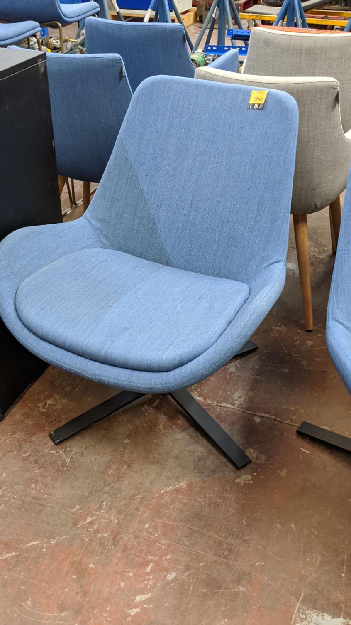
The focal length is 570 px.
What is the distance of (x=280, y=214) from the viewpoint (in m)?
1.43

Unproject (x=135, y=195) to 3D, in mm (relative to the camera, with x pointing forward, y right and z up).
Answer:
(1617, -115, 332)

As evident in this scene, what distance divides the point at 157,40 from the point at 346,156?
3.85ft

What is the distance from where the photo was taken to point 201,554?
52.6 inches

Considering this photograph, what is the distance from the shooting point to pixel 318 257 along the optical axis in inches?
98.1

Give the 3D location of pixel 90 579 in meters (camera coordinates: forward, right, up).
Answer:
(1.28, -0.19, -0.59)

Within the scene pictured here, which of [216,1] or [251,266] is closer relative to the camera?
[251,266]

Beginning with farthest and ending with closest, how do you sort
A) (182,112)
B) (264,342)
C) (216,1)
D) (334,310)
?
1. (216,1)
2. (264,342)
3. (182,112)
4. (334,310)

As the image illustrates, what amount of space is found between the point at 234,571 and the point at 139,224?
3.02 ft

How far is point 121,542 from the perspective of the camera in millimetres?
1357

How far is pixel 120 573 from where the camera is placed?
130 centimetres

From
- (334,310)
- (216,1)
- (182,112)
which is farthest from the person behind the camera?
(216,1)

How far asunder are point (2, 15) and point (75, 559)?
406 centimetres

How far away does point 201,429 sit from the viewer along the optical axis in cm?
163

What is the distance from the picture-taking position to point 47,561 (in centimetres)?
131

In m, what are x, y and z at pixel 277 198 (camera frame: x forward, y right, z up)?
(1.43, 0.25, 0.29)

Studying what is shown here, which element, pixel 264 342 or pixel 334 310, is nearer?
pixel 334 310

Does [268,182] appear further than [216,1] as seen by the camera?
No

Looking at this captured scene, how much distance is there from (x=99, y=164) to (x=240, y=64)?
2.08 m

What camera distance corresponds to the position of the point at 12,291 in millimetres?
1404

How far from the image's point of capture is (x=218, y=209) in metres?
1.52

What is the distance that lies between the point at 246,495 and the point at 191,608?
0.32 metres

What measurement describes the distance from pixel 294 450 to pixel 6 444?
796mm
